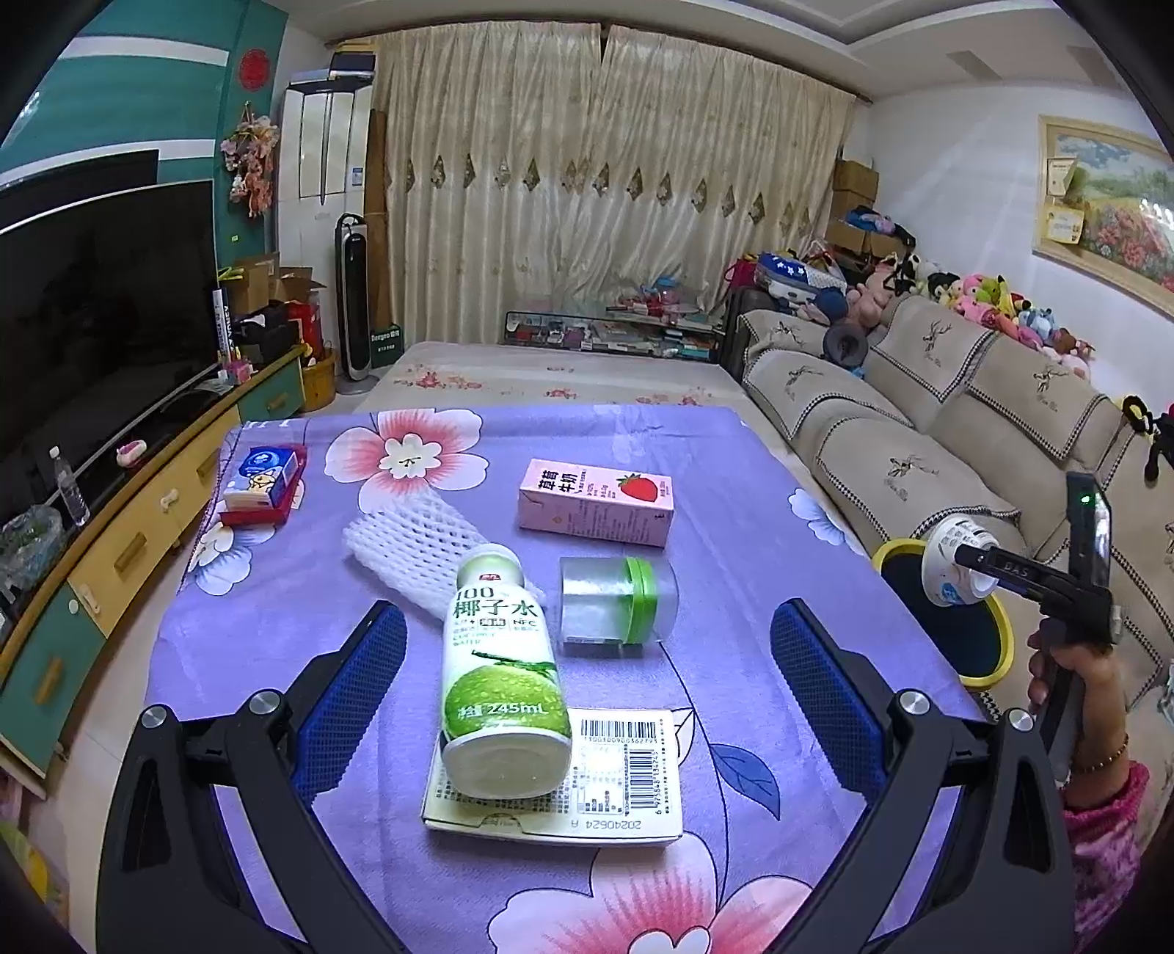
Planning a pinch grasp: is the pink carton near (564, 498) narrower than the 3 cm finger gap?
no
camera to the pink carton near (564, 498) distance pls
13.8 in
